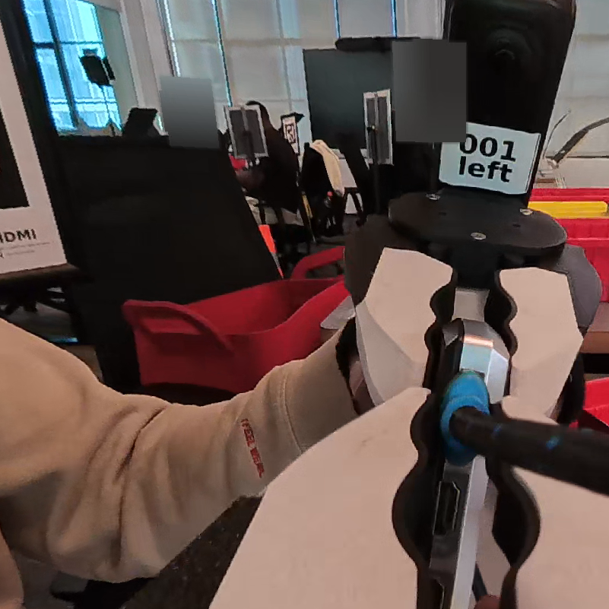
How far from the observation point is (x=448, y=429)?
0.353ft

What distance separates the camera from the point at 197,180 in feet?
4.522

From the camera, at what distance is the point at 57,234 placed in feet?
2.832

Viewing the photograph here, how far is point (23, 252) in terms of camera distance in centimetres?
84.4

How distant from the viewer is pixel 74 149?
1.240 metres

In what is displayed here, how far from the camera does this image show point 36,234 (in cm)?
85.0

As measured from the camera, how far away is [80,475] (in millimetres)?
434

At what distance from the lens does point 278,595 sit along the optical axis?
75mm

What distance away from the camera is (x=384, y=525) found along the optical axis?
8.5cm
